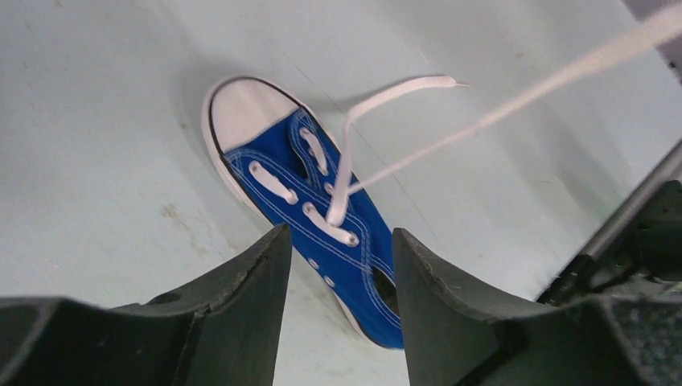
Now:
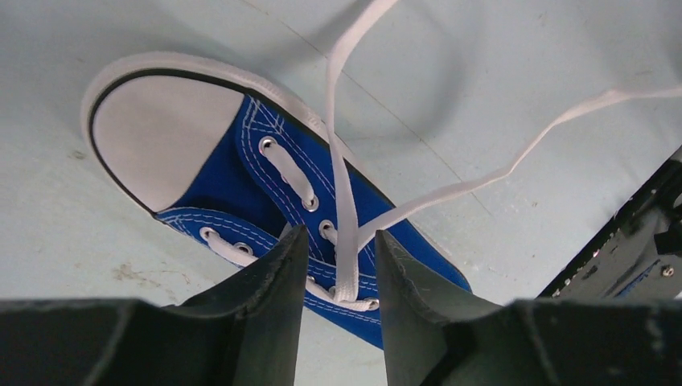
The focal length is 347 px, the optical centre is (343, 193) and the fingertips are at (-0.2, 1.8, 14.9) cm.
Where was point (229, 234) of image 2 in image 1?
[269, 169]
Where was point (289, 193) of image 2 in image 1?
[312, 159]
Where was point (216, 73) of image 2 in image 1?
[288, 93]
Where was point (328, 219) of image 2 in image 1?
[330, 183]
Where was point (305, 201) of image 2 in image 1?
[320, 168]
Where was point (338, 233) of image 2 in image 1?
[335, 191]
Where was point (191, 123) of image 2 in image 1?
[270, 105]
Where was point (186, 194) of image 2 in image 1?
[251, 142]
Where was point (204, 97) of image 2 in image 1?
[280, 99]
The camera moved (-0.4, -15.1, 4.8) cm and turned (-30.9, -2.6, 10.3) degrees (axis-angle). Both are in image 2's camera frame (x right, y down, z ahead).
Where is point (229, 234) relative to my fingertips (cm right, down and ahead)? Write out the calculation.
In image 1: (269, 169)
Lens distortion: small
Without the rotation = (269, 169) rotated by (30.9, 2.6, -10.3) degrees = (250, -29)
Shift in y = -29 − 234 = -263 px
Pixels from centre = -29 − 193 = -222 px
Depth = (focal length × move down − pixels from centre × move ahead) / shift = (347 × (-15.1) − (-222) × 4.8) / (-263) = (-5239.7 − (-1065.6)) / (-263) = -4174.1 / (-263) = 15.9 cm
Right of the camera = (x − centre x) × depth / focal length = (229 − 343) × 15.9 / 347 = -5.2 cm
Down from the camera = (y − centre y) × depth / focal length = (234 − 193) × 15.9 / 347 = 1.9 cm
Offset = (right, down, depth) − fingertips = (-5.2, 1.9, 15.9) − (-0.2, 1.8, 14.9) = (-5.0, 0.1, 1.0) cm
Between the fingers? maybe
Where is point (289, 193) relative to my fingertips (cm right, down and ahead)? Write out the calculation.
In image 1: (312, 159)
Lens distortion: small
Without the rotation = (312, 159) rotated by (30.9, 2.6, -10.3) degrees = (296, -55)
Shift in y = -55 − 193 = -248 px
Pixels from centre = -55 − 193 = -248 px
Depth = (focal length × move down − pixels from centre × move ahead) / shift = (347 × (-15.1) − (-248) × 4.8) / (-248) = (-5239.7 − (-1190.4)) / (-248) = -4049.3 / (-248) = 16.3 cm
Right of the camera = (x − centre x) × depth / focal length = (289 − 343) × 16.3 / 347 = -2.5 cm
Down from the camera = (y − centre y) × depth / focal length = (193 − 193) × 16.3 / 347 = 0.0 cm
Offset = (right, down, depth) − fingertips = (-2.5, 0.0, 16.3) − (-0.2, 1.8, 14.9) = (-2.3, -1.8, 1.4) cm
Between the fingers? no
